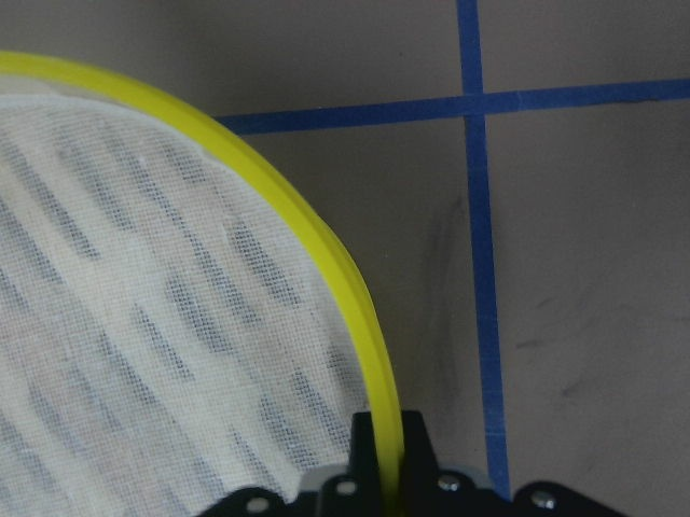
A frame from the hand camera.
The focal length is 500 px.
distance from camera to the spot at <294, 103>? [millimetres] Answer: approx. 245 millimetres
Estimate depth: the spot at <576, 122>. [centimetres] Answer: approx. 24.2 centimetres
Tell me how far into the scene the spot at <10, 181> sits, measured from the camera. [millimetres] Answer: approx. 165 millimetres
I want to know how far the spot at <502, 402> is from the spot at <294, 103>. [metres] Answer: approx. 0.179 metres
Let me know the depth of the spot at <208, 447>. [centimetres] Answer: approx. 16.8 centimetres
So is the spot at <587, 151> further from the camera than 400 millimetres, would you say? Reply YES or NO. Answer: NO
